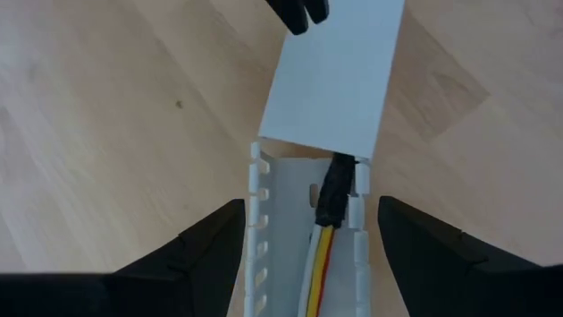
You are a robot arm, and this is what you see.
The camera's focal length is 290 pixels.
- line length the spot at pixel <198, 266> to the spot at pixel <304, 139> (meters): 0.08
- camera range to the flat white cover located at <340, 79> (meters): 0.13
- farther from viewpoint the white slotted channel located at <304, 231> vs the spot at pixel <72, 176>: spot at pixel <72, 176>
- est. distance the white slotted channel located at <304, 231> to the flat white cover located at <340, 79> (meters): 0.08
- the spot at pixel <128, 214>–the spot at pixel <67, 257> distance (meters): 0.05
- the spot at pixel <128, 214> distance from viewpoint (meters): 0.19
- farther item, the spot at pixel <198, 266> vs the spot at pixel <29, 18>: spot at pixel <29, 18>
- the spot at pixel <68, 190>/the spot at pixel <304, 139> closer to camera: spot at pixel <304, 139>
